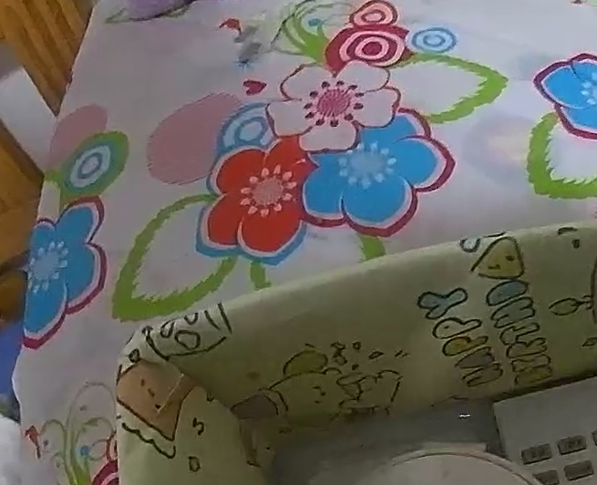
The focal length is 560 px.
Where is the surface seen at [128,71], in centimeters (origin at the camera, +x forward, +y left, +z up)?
(37.1, 12.3, 12.4)

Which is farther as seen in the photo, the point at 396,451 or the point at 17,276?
the point at 17,276

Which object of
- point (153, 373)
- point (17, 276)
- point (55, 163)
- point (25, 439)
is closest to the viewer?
point (153, 373)

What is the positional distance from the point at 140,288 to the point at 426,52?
0.201m

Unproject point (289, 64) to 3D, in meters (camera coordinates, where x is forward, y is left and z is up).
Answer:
(0.332, 0.011, 0.109)

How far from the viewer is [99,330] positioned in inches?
10.01

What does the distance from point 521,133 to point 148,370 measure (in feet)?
0.717

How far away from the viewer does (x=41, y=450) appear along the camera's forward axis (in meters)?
0.228

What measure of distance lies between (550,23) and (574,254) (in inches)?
10.45

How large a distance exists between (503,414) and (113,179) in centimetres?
24.4

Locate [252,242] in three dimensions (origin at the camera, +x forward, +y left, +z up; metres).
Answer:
(0.260, 0.021, 0.001)

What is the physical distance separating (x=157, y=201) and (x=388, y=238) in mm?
125

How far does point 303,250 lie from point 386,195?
46mm

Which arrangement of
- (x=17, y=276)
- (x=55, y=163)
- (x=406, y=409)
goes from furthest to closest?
(x=17, y=276)
(x=55, y=163)
(x=406, y=409)

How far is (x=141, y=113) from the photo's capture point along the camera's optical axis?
1.106 ft

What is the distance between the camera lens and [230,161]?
293 mm

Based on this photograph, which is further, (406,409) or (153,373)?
(406,409)

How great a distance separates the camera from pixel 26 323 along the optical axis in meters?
0.270

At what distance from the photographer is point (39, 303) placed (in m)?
0.275

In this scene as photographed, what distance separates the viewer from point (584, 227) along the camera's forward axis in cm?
11.7

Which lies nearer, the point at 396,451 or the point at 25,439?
the point at 396,451

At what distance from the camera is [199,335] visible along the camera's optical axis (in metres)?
0.124

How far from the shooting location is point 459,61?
30.6cm
